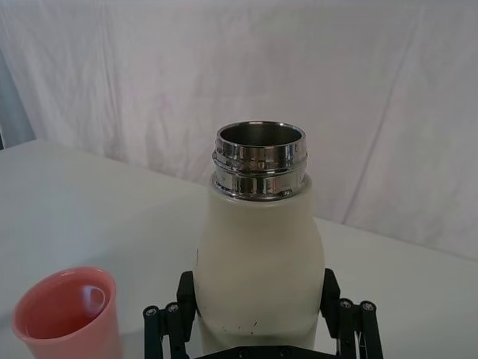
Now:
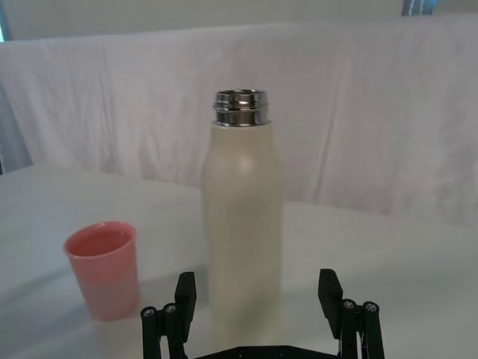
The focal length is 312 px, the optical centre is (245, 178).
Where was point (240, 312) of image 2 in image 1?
out of view
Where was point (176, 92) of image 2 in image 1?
[190, 70]
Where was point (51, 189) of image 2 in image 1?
[44, 176]
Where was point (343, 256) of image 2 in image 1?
[386, 317]
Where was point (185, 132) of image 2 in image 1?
[198, 119]
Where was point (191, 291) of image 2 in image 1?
on the gripper
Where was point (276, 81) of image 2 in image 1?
[314, 67]
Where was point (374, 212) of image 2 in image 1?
[420, 238]
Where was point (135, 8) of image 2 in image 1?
out of view
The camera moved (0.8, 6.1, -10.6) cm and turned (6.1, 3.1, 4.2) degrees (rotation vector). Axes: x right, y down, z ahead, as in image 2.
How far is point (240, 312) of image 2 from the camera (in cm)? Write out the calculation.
Match in image 1: out of view, so can't triangulate
Estimated depth ≈ 25.6 cm
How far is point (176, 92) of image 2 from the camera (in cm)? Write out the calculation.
Match in image 1: (190, 70)
Lens distortion: small
Corrected for the turn = (190, 70) rotated by (-6.1, -3.1, -4.2) degrees = (168, 110)
Parallax in y = 110 − 92 = 18 px
Pixels from centre = 110 − 178 = -68 px
Depth = (focal length × move down − pixels from centre × move ahead) ÷ parallax = (312 × 6.1 − (-68) × (-10.6)) ÷ 18 = (1903.2 − 720.8) ÷ 18 = 1182.4 ÷ 18 = 65.7 cm
